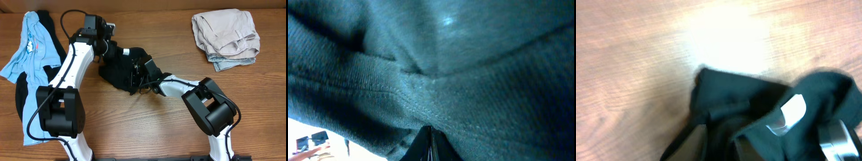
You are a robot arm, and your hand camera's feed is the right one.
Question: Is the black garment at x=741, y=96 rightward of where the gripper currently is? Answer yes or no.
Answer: Yes.

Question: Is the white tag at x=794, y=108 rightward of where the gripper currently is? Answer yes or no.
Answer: Yes.

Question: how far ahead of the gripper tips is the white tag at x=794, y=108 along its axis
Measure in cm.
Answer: 6.7 centimeters.

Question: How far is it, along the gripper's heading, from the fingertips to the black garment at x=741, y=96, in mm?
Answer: 95 millimeters.

